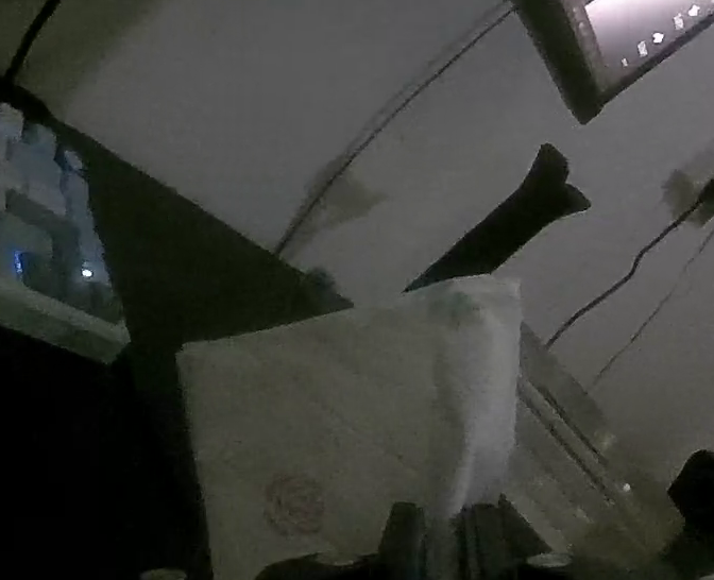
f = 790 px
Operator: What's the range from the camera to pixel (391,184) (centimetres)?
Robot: Its depth is about 81.2 centimetres.
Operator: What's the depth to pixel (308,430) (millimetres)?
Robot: Its depth is about 161 millimetres.
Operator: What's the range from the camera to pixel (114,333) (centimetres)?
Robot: Estimated at 34.0 centimetres.
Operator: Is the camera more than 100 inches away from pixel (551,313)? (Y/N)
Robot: N
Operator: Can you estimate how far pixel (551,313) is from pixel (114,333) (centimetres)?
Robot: Close to 95.7 centimetres.
